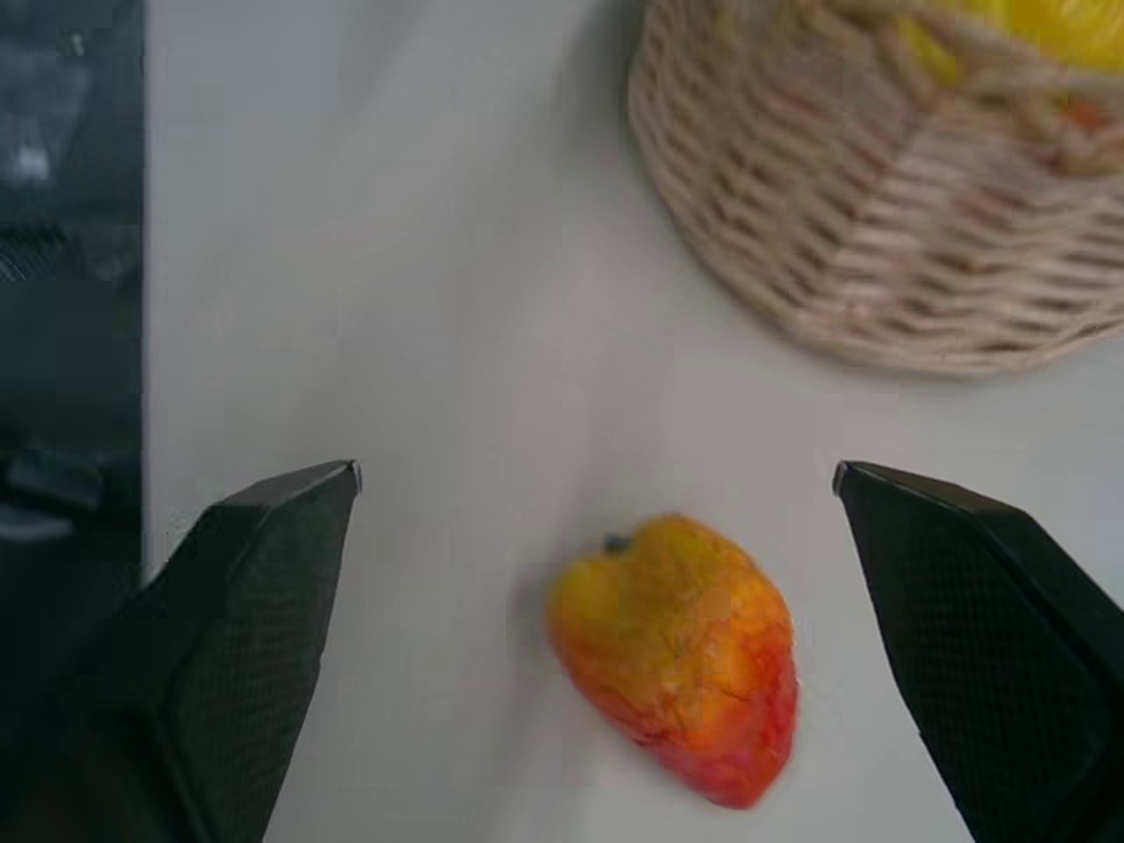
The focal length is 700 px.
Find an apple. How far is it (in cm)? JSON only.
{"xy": [677, 652], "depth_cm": 13.9}
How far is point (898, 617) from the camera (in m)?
0.086
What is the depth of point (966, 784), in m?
0.071
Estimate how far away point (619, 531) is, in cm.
19.1
